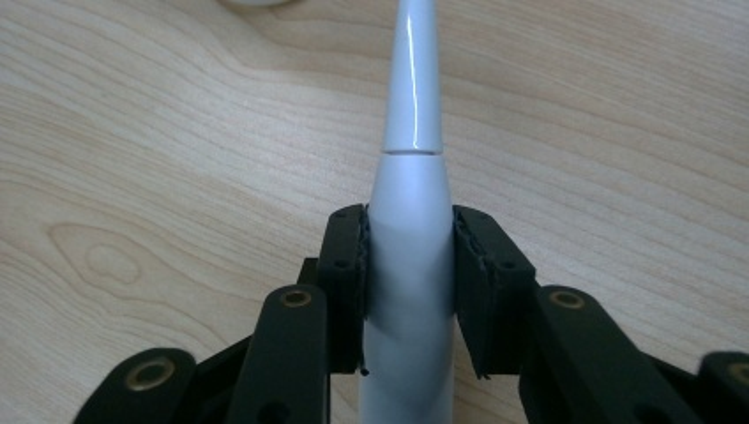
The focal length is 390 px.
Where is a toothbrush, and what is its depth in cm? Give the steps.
Pixel: (407, 384)
Edge pixels: (368, 211), (451, 213)
Size in pixels = sqrt((451 - 368)^2 + (213 - 211)^2) = 83 px
Real size: about 2.0 cm
Distance = focal length * real size / size in pixels = 390 * 2.0 / 83 = 9.4 cm
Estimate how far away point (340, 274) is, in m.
0.074
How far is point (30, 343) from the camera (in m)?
0.147
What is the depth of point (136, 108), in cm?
16.0
